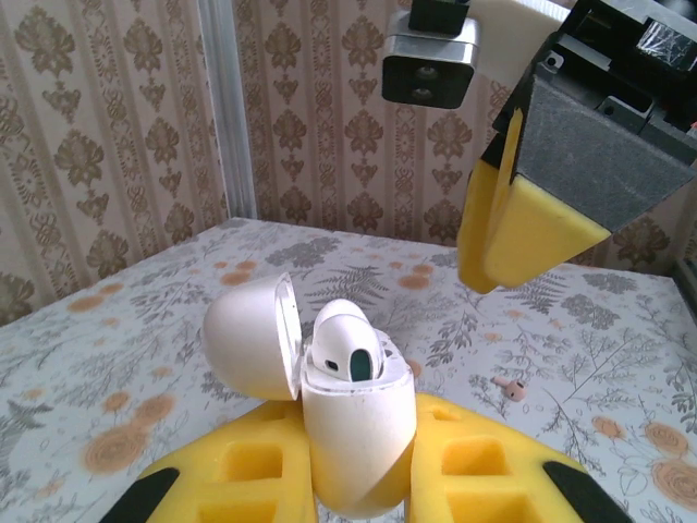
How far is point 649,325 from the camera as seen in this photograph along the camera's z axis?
0.45m

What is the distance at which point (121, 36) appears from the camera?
0.58m

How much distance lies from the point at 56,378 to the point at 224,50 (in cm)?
57.9

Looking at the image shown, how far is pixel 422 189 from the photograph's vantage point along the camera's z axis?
696mm

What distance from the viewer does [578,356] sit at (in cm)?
40.1

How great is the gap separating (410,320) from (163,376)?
9.98 inches

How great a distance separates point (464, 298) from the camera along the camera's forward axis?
1.672 ft

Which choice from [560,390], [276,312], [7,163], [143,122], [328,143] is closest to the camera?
[276,312]

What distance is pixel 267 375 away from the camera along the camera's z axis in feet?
0.23

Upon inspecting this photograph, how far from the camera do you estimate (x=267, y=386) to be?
2.78 inches

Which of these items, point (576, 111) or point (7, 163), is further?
point (7, 163)

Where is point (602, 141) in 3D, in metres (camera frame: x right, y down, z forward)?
(0.081, -0.039, 0.135)

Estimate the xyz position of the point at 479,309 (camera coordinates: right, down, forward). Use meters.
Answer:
(0.146, 0.055, 0.485)

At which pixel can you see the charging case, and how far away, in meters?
(359, 426), 0.067 meters

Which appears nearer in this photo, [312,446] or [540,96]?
[312,446]

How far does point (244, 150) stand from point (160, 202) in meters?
0.19

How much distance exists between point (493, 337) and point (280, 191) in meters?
0.52

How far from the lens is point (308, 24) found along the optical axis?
66.5 cm
